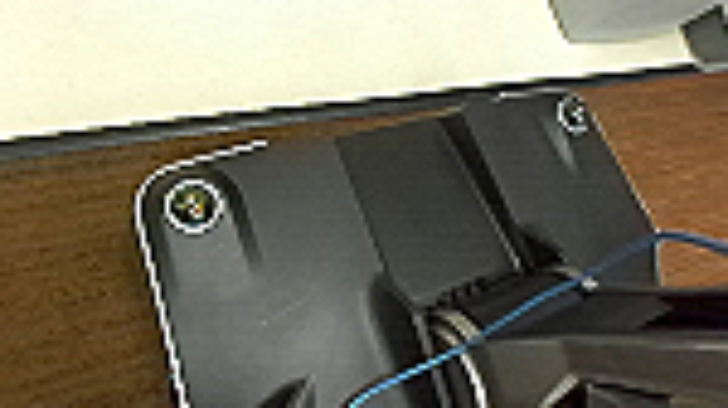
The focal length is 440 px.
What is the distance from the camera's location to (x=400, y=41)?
92.3 centimetres

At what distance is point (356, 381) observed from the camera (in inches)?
17.11

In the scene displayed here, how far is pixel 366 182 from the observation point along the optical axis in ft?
1.840

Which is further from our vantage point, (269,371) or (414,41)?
(414,41)

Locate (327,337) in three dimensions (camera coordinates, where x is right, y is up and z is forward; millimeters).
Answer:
(-37, -135, 445)

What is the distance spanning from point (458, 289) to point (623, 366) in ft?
0.822

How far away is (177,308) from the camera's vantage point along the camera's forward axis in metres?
0.425

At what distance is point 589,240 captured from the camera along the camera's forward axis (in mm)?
584

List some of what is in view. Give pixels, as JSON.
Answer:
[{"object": "blue cable", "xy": [497, 327]}]

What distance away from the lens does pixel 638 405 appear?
0.238m

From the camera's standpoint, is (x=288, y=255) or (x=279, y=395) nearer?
(x=279, y=395)

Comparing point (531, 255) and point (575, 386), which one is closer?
point (575, 386)

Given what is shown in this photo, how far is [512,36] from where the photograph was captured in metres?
1.009

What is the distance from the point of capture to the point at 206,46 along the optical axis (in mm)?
808

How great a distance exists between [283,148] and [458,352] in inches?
11.43

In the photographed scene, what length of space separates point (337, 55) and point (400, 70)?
5.22 inches

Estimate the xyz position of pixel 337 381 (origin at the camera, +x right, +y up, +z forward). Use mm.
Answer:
(-26, -174, 432)

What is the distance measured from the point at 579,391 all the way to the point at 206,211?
1.200 feet
